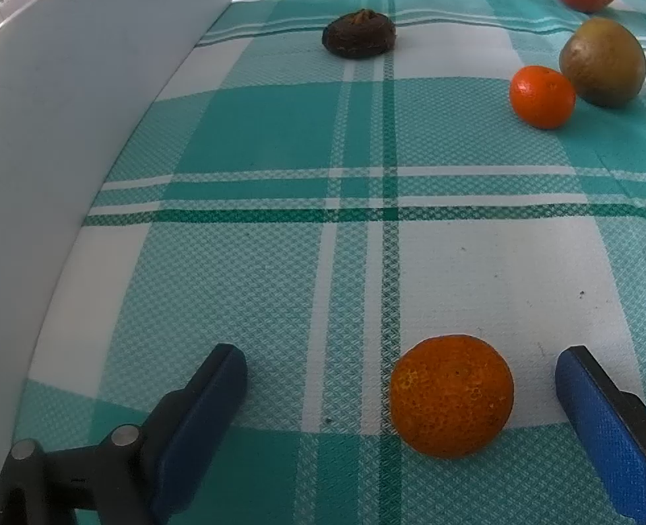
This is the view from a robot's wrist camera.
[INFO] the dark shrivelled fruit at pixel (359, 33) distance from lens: 21 cm
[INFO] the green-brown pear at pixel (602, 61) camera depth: 14 cm
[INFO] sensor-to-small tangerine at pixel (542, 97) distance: 15 cm
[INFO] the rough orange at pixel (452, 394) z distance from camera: 9 cm
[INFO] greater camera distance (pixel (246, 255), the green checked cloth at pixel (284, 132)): the green checked cloth at pixel (284, 132)
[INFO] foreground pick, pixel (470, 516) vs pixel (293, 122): pixel (470, 516)
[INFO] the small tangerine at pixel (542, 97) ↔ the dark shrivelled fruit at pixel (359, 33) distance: 11 cm
